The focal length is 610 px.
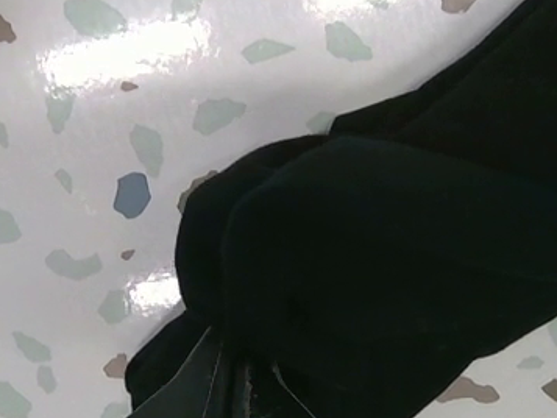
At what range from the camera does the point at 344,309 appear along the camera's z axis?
17.6 cm

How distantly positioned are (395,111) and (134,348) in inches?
4.73

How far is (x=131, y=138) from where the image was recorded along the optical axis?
0.196m

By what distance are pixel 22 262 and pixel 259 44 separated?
110 millimetres

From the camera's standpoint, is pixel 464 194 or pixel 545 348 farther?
pixel 545 348

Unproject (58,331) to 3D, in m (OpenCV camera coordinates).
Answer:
(-0.079, 0.044, 0.214)

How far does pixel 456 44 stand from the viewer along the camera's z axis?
7.22 inches

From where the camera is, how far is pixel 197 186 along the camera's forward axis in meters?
0.198

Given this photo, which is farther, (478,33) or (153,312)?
(153,312)

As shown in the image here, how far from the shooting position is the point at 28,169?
0.657ft

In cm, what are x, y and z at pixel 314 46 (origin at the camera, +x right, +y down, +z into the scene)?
(1.1, -4.9, 18.6)

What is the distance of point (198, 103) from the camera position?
19.2 cm

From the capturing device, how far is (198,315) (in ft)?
0.653

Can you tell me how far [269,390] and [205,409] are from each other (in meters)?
0.013

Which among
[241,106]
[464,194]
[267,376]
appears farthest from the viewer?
[241,106]

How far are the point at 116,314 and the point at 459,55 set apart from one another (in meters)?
0.141

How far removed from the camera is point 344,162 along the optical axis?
0.173 meters

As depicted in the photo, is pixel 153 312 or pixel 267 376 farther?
pixel 153 312

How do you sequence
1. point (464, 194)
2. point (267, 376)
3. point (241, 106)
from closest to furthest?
point (267, 376) < point (464, 194) < point (241, 106)

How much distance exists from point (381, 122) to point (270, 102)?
3.5 centimetres

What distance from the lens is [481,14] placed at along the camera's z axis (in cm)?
18.1

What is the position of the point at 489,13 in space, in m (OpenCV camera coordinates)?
(0.062, -0.057, 0.181)

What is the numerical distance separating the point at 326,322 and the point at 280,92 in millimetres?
71
